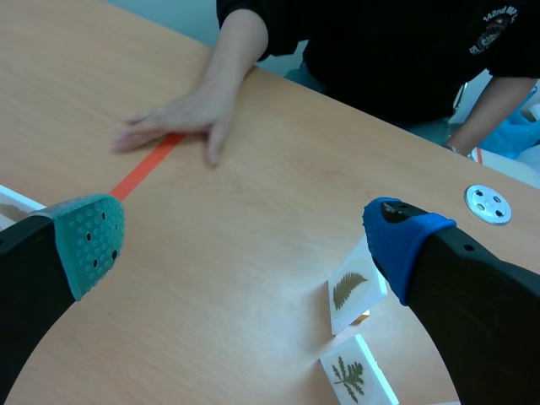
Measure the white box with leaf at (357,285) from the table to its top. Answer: It stands 107 mm high.
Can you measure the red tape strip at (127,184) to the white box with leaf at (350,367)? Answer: Just about 327 mm.
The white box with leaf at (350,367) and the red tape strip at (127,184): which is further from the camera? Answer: My answer is the red tape strip.
